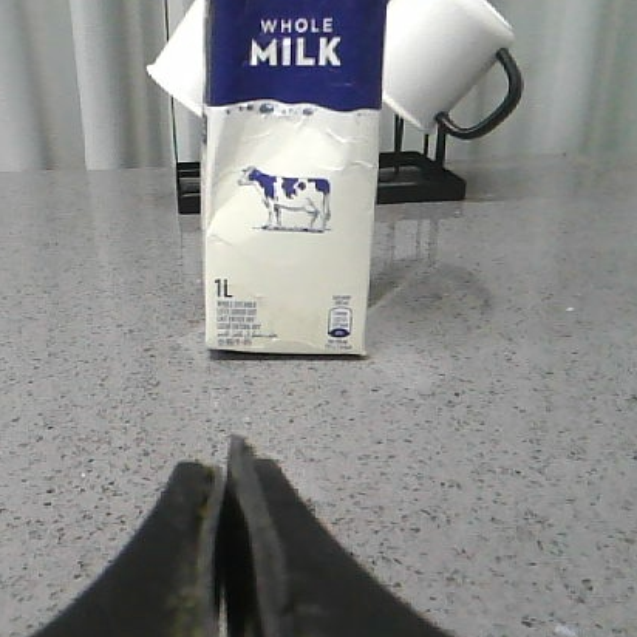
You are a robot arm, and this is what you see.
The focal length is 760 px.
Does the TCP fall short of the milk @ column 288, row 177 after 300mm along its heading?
No.
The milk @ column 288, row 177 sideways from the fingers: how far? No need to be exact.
Right by 3cm.
